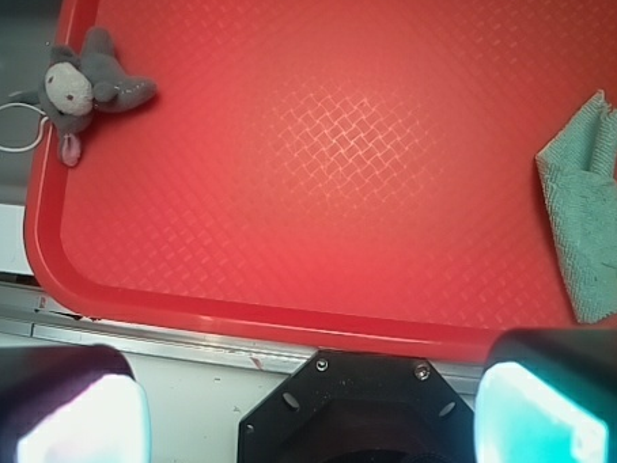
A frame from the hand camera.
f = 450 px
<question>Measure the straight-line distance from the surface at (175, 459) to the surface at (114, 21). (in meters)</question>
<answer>0.315 meters</answer>
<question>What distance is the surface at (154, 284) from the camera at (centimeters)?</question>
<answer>30.3 centimeters</answer>
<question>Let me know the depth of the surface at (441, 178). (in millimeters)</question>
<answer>296 millimeters</answer>
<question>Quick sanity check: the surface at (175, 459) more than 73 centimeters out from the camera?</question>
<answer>Nope</answer>
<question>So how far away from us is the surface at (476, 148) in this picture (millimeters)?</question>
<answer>294 millimeters</answer>
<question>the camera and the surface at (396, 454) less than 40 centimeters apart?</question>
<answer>Yep</answer>
